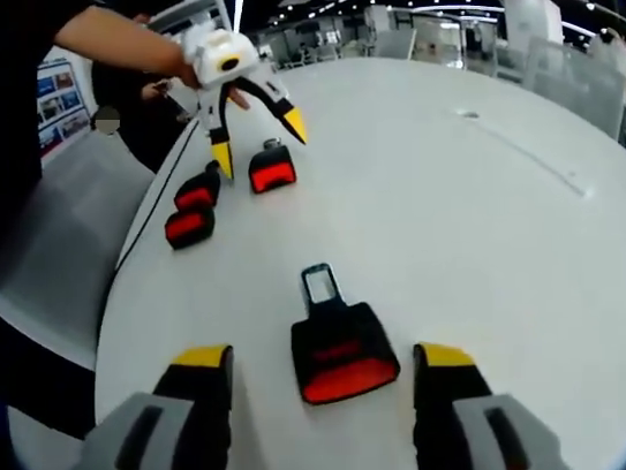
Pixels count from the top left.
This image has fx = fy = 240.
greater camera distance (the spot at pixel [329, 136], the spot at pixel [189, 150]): spot at pixel [189, 150]
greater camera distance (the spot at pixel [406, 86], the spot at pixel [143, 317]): spot at pixel [406, 86]
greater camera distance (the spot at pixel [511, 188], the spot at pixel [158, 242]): spot at pixel [158, 242]
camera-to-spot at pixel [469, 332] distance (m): 0.118
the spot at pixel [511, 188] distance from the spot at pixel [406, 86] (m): 0.475
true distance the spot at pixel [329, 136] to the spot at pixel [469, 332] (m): 0.317
